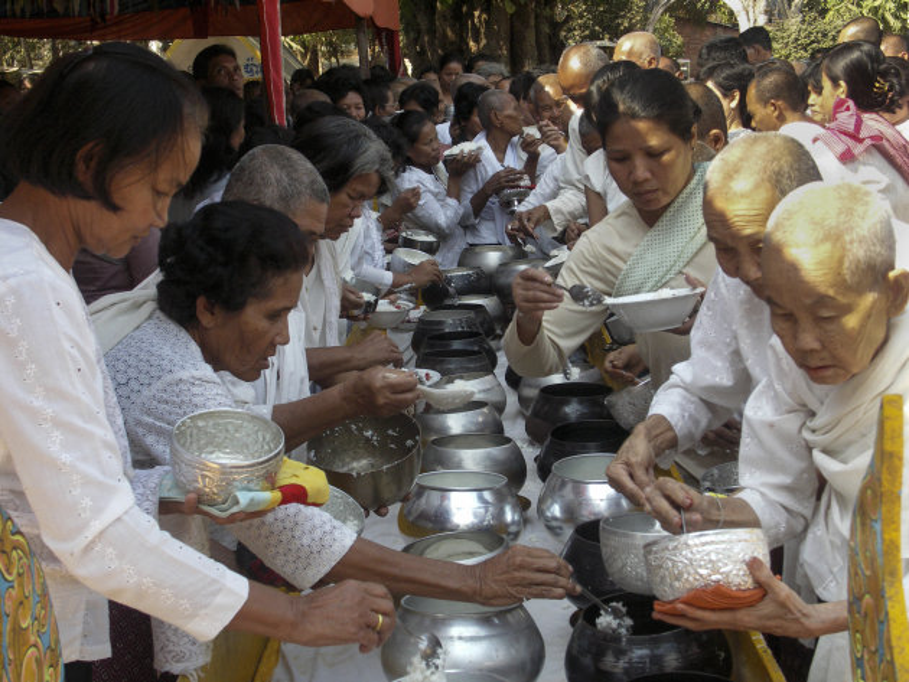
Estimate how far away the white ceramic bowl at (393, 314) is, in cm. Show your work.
Edge pixels: (367, 323), (413, 304)
True size ~ 22.9 cm
Size in the image = sqrt((413 - 367)**2 + (323 - 304)**2) = 50 px
Focal length ~ 950 px
Distance = focal length * true size / size in the image = 950 * 22.9 / 50 = 435.1 cm
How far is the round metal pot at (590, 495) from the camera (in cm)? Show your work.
Edge pixels: (613, 454), (555, 535)
True size ~ 25.1 cm
Size in the image = sqrt((613 - 555)**2 + (535 - 454)**2) = 100 px
Distance = focal length * true size / size in the image = 950 * 25.1 / 100 = 238.4 cm
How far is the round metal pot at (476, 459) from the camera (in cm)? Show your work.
Edge pixels: (424, 446), (527, 470)
True size ~ 30.3 cm
Size in the image = sqrt((527 - 424)**2 + (470 - 446)**2) = 106 px
Distance = focal length * true size / size in the image = 950 * 30.3 / 106 = 271.6 cm
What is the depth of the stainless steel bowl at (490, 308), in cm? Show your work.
Edge pixels: (459, 297), (503, 324)
True size ~ 25.8 cm
Size in the image = sqrt((503 - 459)**2 + (324 - 297)**2) = 52 px
Distance = focal length * true size / size in the image = 950 * 25.8 / 52 = 471.3 cm
